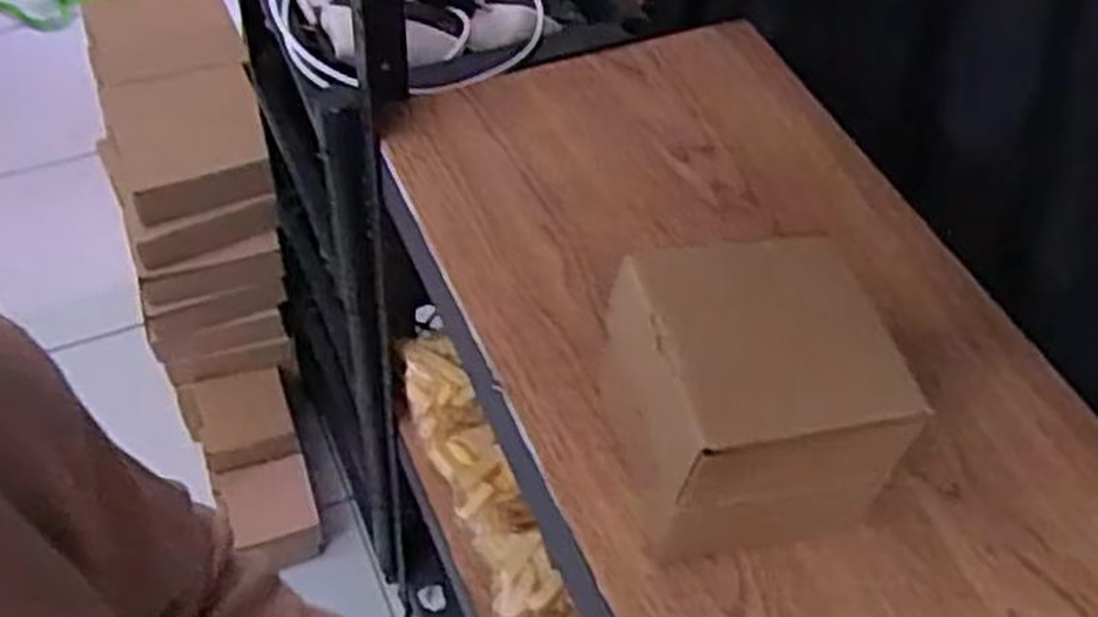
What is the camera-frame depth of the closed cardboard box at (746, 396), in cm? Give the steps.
Edges: (603, 409), (931, 411)
True span across the view ≈ 16.1 cm
Span in the image = √((931 − 603)² + (411 − 409)²) = 328 px
Focal length ≈ 1050 px
Distance from the camera = focal length × true span ÷ span in the image = 1050 × 16.1 ÷ 328 = 51.5 cm
